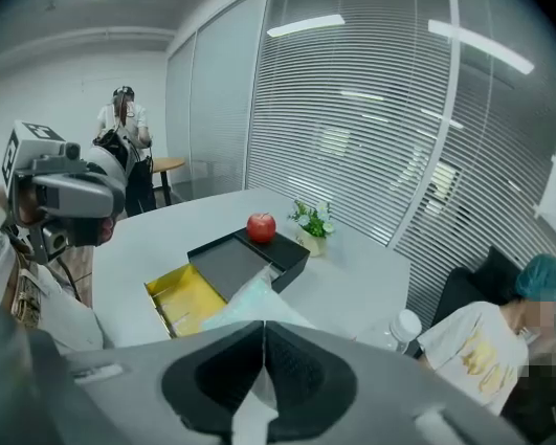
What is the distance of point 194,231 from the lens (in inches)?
21.76

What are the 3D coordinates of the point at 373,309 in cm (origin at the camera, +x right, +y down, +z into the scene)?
(27.7, 23.9, 37.7)

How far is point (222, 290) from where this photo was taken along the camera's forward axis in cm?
29.2

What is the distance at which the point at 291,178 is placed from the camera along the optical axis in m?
1.026

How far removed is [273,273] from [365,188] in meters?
0.668

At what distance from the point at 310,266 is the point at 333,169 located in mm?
582

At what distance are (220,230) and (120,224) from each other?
1.519 feet

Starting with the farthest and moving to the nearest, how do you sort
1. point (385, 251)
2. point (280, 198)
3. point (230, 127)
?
point (230, 127) > point (280, 198) > point (385, 251)

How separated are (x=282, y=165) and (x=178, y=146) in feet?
6.500

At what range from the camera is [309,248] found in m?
0.529

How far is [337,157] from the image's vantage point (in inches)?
31.64

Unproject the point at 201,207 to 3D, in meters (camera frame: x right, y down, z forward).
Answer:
(-0.378, -0.079, 0.738)

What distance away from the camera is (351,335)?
0.301 metres

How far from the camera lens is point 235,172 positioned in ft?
4.480

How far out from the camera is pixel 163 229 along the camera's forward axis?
529 millimetres

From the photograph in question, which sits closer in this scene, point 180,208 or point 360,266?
point 360,266

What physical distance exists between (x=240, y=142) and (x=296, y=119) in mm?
538

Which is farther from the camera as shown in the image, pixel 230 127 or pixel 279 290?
pixel 230 127

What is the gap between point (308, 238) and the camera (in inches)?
20.56

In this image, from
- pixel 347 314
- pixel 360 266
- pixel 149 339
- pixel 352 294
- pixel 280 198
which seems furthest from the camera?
pixel 280 198

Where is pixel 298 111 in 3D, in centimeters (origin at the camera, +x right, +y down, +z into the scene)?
(13.0, -65.7, 85.4)

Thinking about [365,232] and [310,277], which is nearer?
[310,277]

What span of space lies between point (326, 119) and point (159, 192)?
11.021ft
